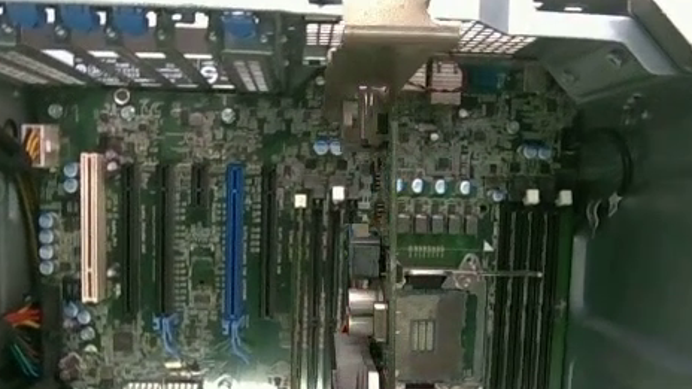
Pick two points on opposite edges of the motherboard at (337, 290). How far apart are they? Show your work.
Physical span ≈ 30.5 cm
Edge pixels: (63, 305), (565, 279)
Apparent span = √((565 - 63)² + (305 - 279)²) = 503 px
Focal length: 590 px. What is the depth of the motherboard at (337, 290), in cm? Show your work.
Depth = focal length · physical span / apparent span = 590 · 30.5 / 503 = 35.8 cm
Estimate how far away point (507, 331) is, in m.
0.364
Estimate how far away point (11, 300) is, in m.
0.326
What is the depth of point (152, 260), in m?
0.350
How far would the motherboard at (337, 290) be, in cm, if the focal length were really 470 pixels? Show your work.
Depth = focal length · physical span / apparent span = 470 · 30.5 / 503 = 28.5 cm
